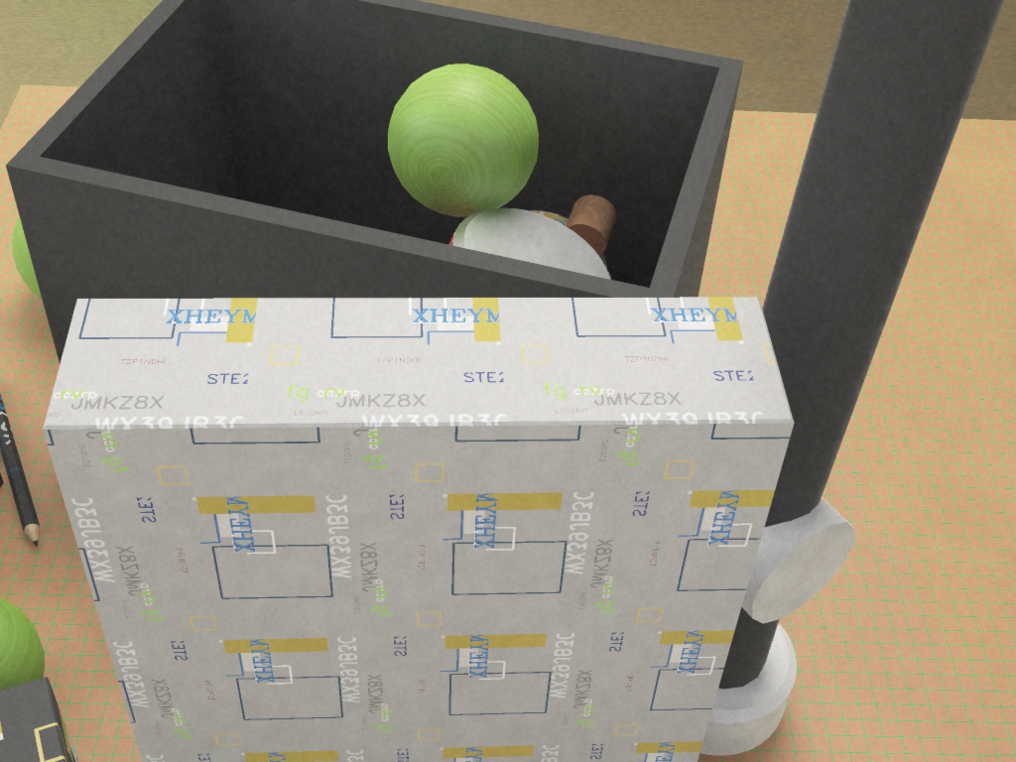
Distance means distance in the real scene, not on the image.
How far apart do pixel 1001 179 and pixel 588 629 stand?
60.7cm

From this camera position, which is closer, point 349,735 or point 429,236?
point 349,735

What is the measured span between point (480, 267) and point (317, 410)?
0.20 meters

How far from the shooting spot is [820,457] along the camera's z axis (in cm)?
47.1

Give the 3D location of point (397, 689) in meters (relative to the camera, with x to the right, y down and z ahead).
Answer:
(-0.038, 0.105, 0.452)

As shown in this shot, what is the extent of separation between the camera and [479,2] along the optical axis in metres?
2.35

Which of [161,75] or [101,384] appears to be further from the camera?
[161,75]

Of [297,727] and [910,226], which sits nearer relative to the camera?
[910,226]

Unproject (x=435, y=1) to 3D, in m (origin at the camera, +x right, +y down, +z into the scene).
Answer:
(-0.129, -0.669, 2.342)

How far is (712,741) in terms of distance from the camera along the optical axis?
1.885 ft

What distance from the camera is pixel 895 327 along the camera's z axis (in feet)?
2.60

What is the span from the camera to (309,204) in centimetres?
81.2

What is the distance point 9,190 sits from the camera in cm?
85.0

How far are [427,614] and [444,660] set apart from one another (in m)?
0.03

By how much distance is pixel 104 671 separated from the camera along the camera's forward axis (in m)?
0.60

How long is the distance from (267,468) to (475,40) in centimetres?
39.2

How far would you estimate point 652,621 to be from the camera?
0.43 metres
